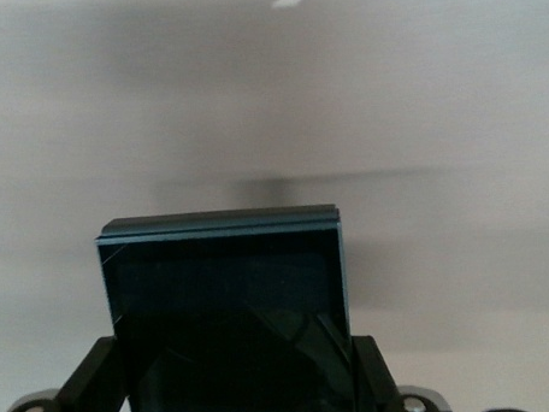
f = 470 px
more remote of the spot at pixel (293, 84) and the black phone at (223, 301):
the spot at pixel (293, 84)
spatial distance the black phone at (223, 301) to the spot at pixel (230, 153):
6.7 cm
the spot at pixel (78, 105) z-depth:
17.6 cm
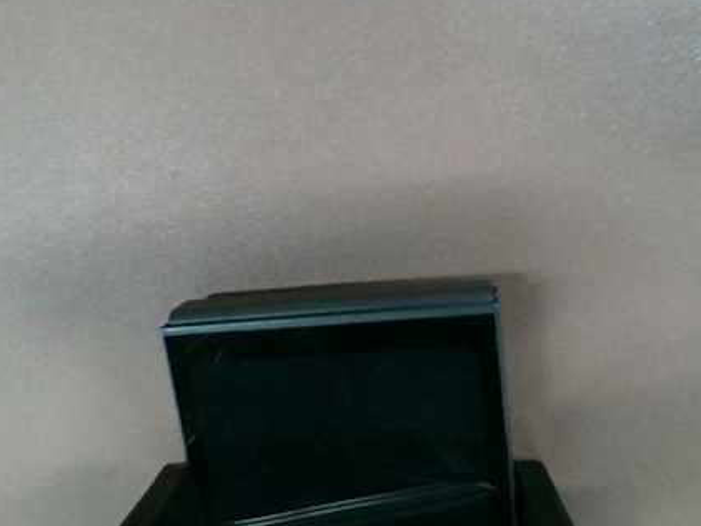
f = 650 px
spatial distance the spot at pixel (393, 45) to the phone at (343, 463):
8.6 cm
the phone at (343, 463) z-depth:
13.0 cm
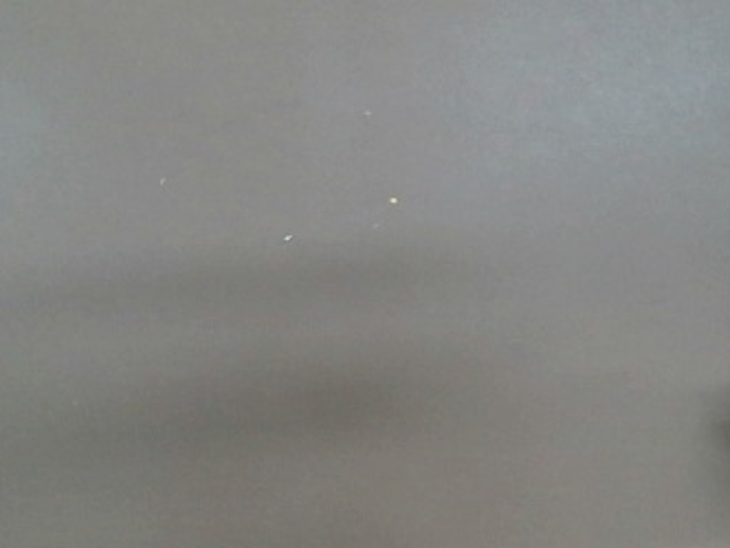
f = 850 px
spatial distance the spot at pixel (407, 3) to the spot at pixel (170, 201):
21.8 cm
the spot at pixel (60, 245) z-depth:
63.8 cm
